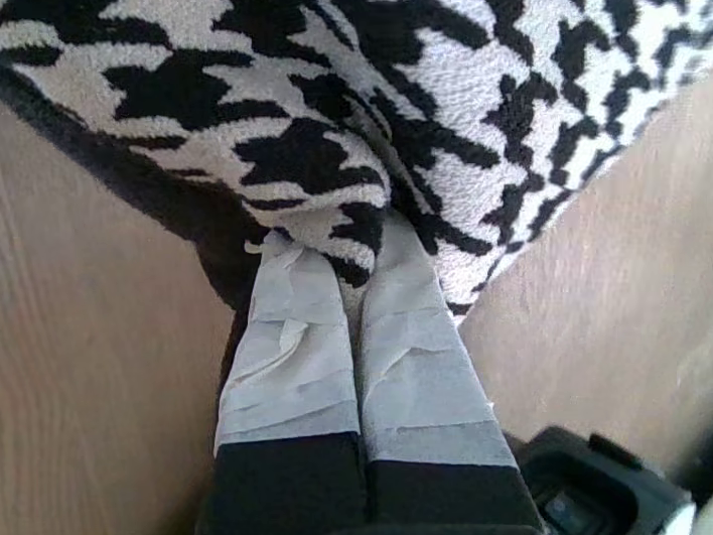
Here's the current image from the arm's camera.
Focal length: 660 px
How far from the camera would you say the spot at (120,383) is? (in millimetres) The depth of the spot at (120,383) is 442 mm.
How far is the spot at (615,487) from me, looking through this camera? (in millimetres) The distance from the camera to the spot at (615,487) is 447 mm.
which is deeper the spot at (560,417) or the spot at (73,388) Of the spot at (560,417) and the spot at (73,388), the one farther from the camera is the spot at (560,417).
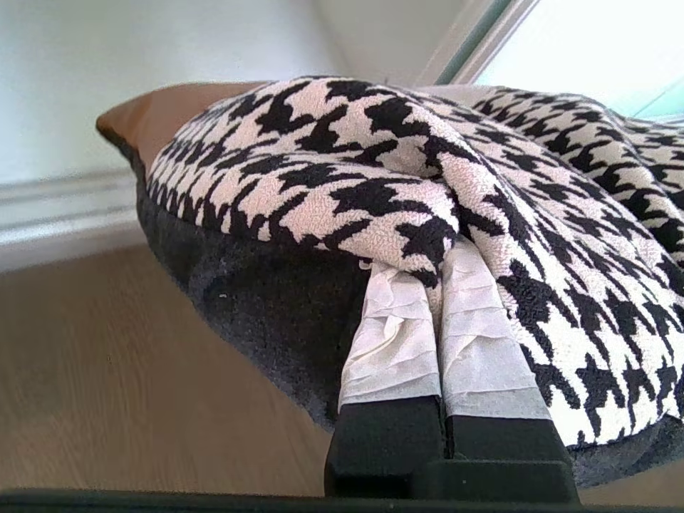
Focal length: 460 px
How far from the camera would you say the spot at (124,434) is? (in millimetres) The depth of the spot at (124,434) is 711 mm.
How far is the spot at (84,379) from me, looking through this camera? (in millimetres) The distance from the camera to the spot at (84,379) is 723 mm.
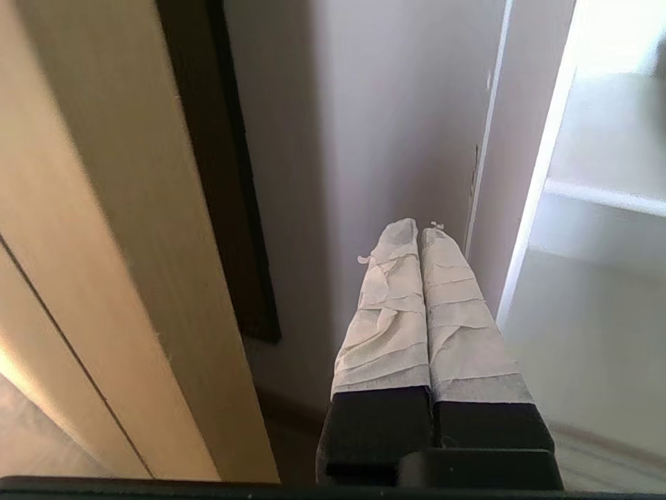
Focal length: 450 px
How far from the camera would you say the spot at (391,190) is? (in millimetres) The depth of the spot at (391,190) is 485 mm.
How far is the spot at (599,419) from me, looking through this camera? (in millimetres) The distance from the camera to the spot at (599,419) is 706 mm.
